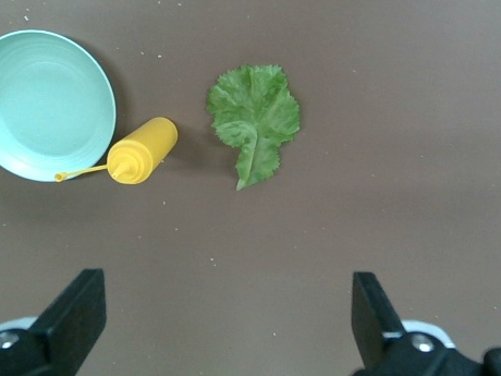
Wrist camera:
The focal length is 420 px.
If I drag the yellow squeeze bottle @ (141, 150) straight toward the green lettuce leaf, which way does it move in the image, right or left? right
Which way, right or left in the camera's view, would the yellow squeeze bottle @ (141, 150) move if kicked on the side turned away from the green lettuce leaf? right
